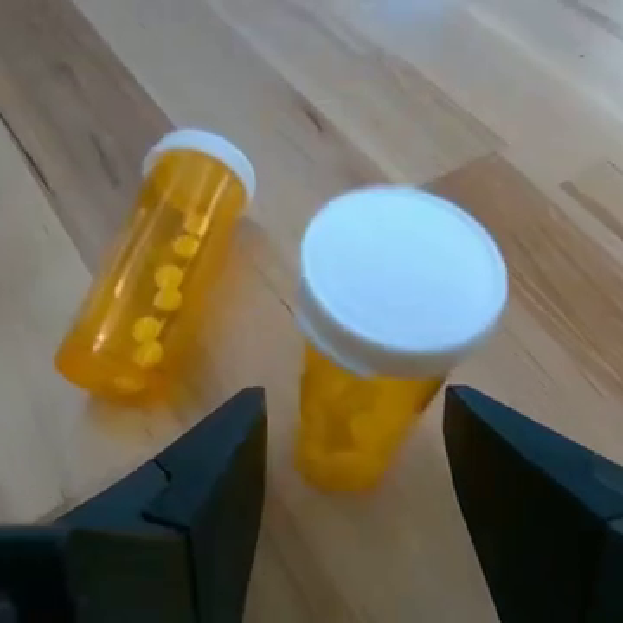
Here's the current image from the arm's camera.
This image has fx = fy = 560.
Prompt: Lowering the maximum range of a depth filter until one of the orange bottle at (125, 343) or the white cap at (402, 265) is dropped, which goes first?
Response: the orange bottle

Prompt: Splitting the picture with one vertical line so the orange bottle at (125, 343) and the white cap at (402, 265) land on different sides, which side gets the orange bottle at (125, 343): right or left?
Response: left

Prompt: Suppose the white cap at (402, 265) stays put and the orange bottle at (125, 343) gets nudged toward it. Seen from the camera, does the orange bottle at (125, 343) slide right or left?
Response: right

